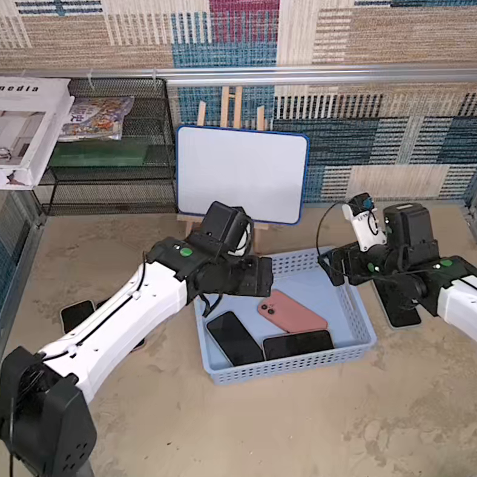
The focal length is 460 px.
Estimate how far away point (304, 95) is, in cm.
102.5
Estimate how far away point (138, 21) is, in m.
0.88
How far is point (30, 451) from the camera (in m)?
0.47
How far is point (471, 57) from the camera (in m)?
0.96
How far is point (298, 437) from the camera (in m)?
0.86
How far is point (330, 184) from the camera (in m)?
1.22
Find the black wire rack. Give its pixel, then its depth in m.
(132, 173), 1.171 m
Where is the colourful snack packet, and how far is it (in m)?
(95, 117), 0.865 m
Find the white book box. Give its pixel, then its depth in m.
(4, 131), 0.767 m
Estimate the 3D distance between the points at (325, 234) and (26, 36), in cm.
78.7
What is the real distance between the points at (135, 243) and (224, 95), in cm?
42.4
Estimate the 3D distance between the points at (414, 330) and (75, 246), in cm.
82.4
